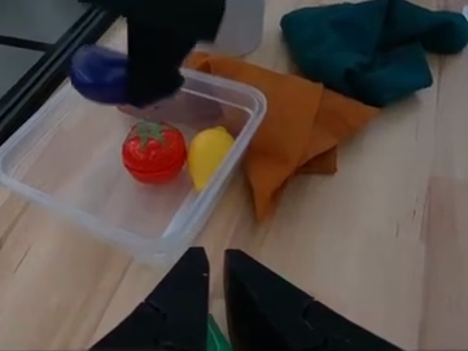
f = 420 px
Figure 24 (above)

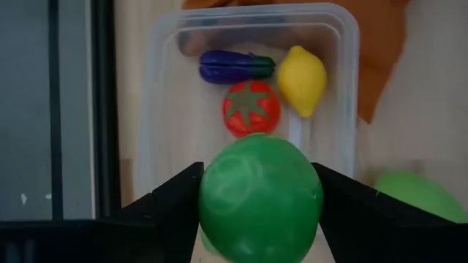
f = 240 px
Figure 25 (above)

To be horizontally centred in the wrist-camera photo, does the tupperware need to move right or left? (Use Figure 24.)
Right.
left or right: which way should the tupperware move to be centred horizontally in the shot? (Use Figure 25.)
Left.
